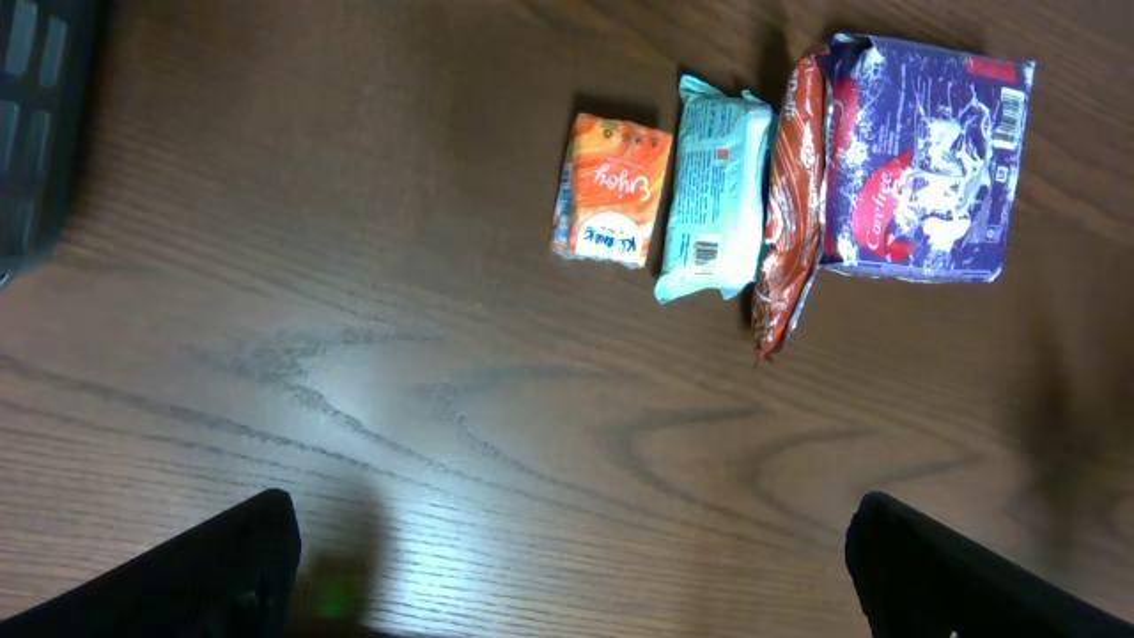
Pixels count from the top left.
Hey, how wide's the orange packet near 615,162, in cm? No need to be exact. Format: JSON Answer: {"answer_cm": 5}
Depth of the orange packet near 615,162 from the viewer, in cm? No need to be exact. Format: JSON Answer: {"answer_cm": 30}
